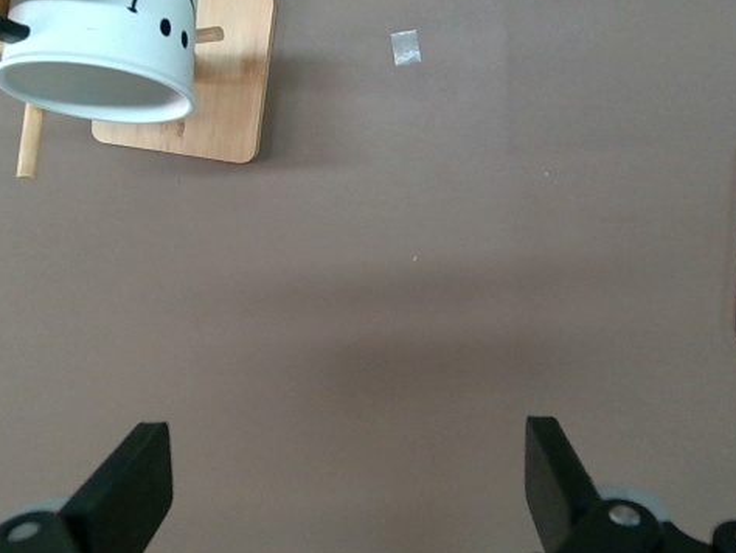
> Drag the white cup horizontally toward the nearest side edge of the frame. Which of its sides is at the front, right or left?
Left.
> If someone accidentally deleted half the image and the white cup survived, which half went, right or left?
Right.
